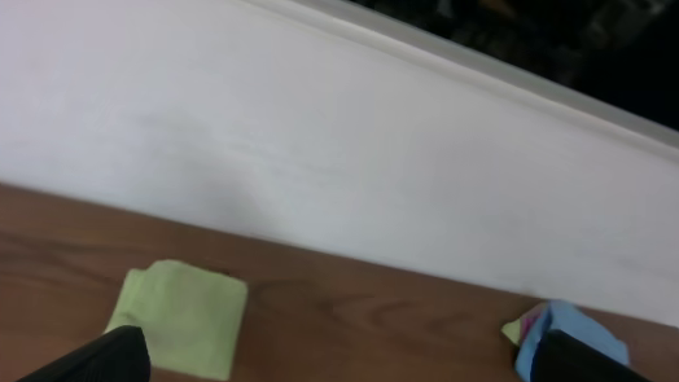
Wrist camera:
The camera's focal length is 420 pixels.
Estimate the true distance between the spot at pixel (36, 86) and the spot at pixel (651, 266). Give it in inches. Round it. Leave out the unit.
44
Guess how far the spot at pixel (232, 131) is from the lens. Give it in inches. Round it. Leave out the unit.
24
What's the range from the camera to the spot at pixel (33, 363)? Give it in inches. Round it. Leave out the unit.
18
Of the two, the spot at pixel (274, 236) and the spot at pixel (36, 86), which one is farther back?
spot at pixel (274, 236)
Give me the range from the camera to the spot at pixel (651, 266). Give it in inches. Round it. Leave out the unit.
34
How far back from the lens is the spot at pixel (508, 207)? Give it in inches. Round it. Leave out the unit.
29
